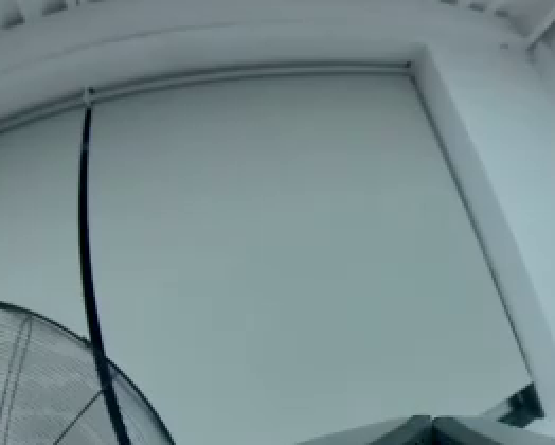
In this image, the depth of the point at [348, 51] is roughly 164 cm.
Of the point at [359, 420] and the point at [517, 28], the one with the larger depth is the point at [517, 28].
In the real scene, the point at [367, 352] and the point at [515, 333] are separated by 77 cm, point to point.
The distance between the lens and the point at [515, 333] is 117 cm.
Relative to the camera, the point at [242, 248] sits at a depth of 132 cm.
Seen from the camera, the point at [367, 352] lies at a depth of 116 cm.
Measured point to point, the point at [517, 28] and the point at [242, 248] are 227 cm apart.
